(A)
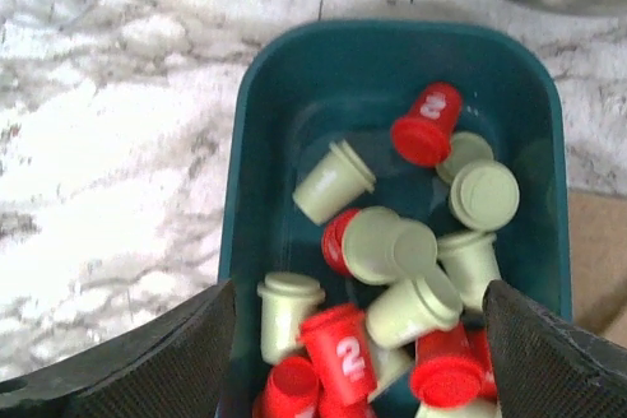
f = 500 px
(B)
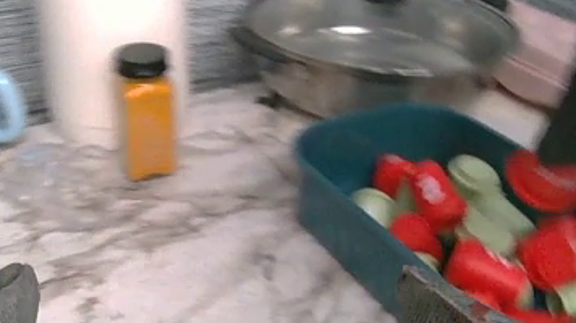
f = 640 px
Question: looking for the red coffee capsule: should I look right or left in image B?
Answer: right

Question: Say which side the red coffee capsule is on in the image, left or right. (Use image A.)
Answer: right

